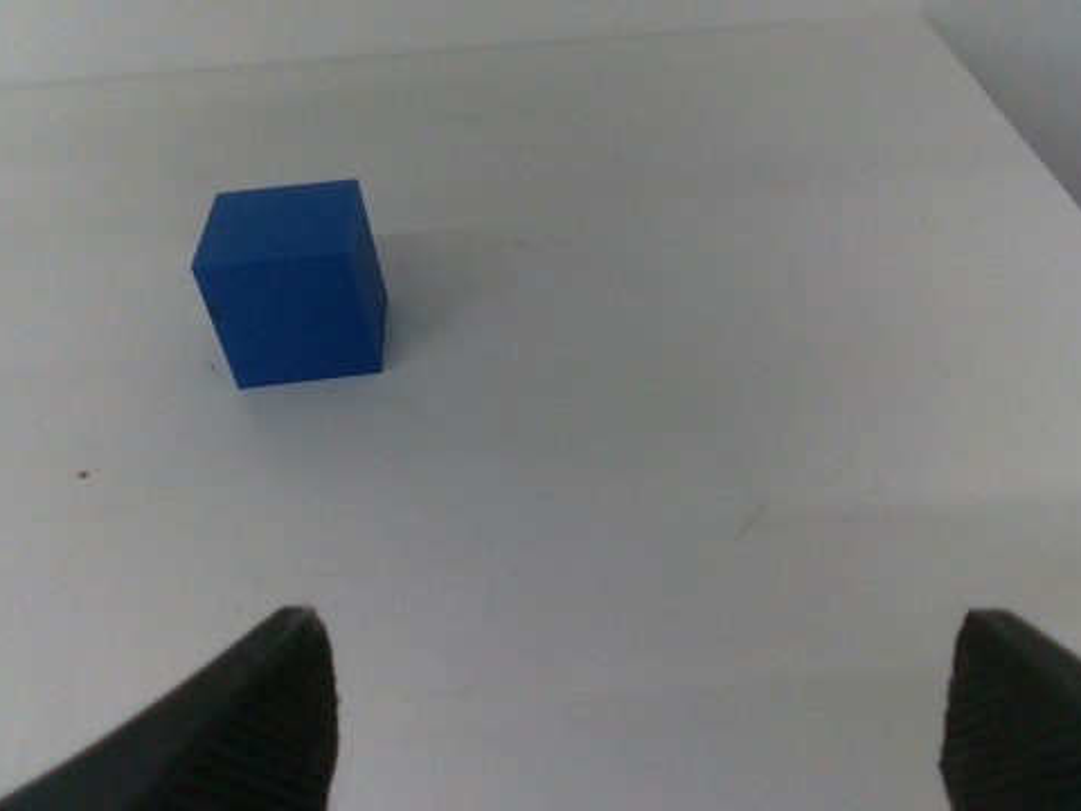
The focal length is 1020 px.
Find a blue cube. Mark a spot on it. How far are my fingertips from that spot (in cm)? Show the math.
Where the fingertips would meet: at (647, 674), depth ≈ 11.9 cm
Blue cube: at (291, 280), depth ≈ 34.2 cm
Ahead = object depth - fingertip depth = 34.2 - 11.9 = 22.3 cm
Right of the fingertips ≈ -10.7 cm
Down from the fingertips ≈ -7.3 cm
Straight-line distance = sqrt(ahead^2 + right^2 + down^2) = sqrt(22.3^2 + (-10.7)^2 + (-7.3)^2) = 25.8 cm
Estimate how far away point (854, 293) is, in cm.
39.1
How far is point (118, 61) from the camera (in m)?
0.600
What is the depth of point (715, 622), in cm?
27.8
